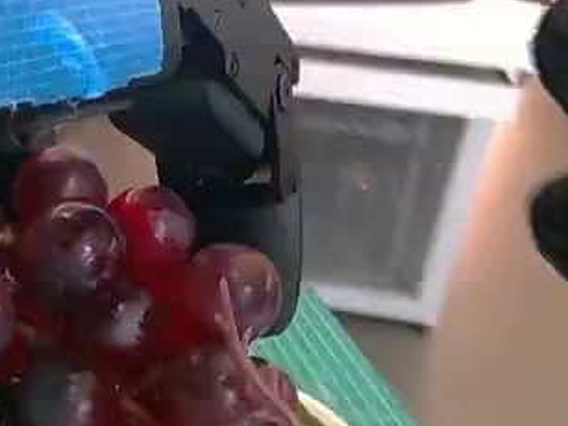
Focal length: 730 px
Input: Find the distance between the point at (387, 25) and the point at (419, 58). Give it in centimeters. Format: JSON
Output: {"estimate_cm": 7.3}
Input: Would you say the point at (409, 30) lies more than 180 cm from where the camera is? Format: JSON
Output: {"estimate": false}
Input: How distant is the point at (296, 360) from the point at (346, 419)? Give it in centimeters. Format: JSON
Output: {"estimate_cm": 5.6}
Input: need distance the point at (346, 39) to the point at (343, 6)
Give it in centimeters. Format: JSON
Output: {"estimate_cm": 8.0}
